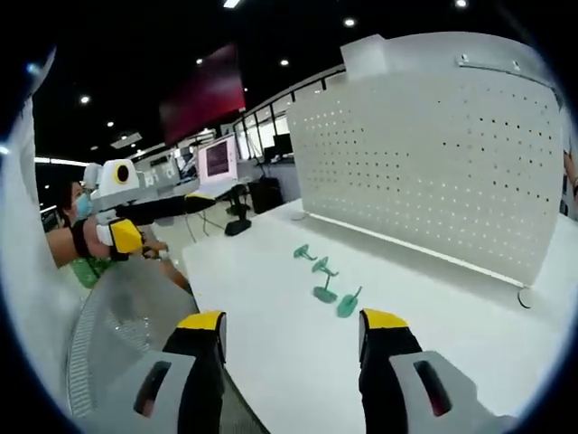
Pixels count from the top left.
Depth estimate for the spot at pixel (331, 147), please. Use millimetres. No need to be exact. Answer in JSON.

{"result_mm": 458}

How far does the spot at pixel (165, 157) sit from the spot at pixel (219, 280) (millimetres)? No need to be exact. Answer in JSON.

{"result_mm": 6512}

Please estimate how far the spot at pixel (265, 208) lies from the spot at pixel (266, 98). Use millimetres. No need to be exact. Answer in JSON.

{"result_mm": 3920}

Could you work out the distance between the spot at pixel (416, 189) and the spot at pixel (202, 196) (millimetres)? No need to be exact. Answer in JSON.

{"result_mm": 381}

Give me the range from the camera to the spot at pixel (165, 157). Use millimetres. No need to be exact. Answer in JSON.

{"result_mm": 5014}

If I'm looking through this camera, how far away is the spot at pixel (266, 98) (millimetres)? No need to be exact. Answer in JSON.

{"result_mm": 4758}

The spot at pixel (265, 208) or the spot at pixel (202, 196): which one is nearer the camera? Answer in JSON.

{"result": "spot at pixel (202, 196)"}

Which of the spot at pixel (219, 280) and the spot at pixel (416, 189) is the camera farther from? Answer in JSON.

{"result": "spot at pixel (219, 280)"}

